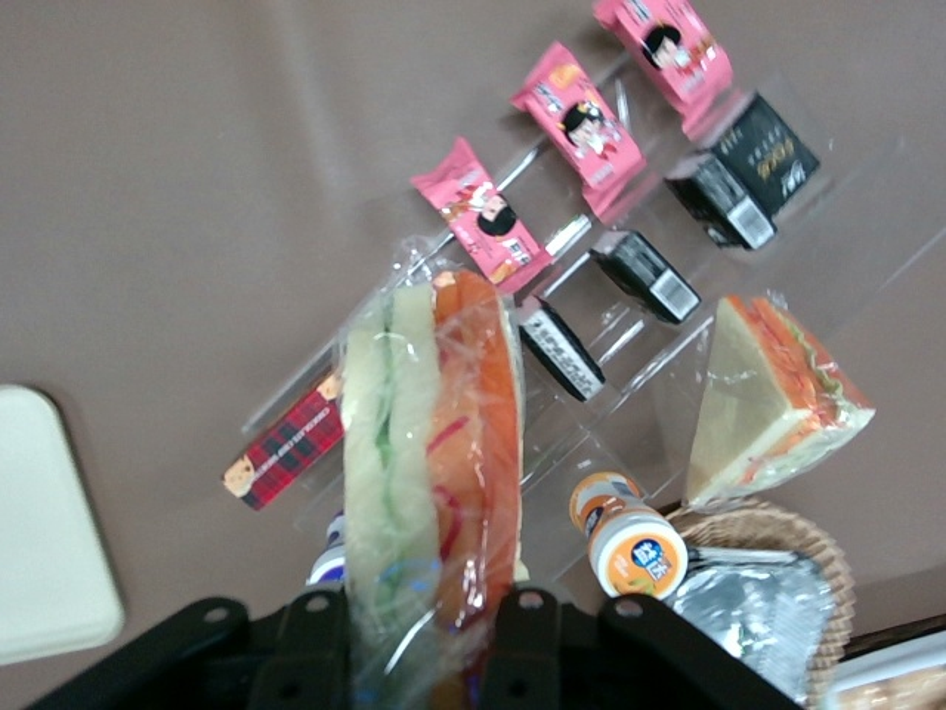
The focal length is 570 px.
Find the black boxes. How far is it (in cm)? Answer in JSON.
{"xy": [636, 283], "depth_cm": 39.5}
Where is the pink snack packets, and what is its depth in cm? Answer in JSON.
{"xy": [577, 111], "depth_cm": 43.8}
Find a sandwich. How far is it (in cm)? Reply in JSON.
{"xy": [432, 445], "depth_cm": 12.6}
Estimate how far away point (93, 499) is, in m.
0.539
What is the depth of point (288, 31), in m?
0.474
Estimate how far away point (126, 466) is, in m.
0.535
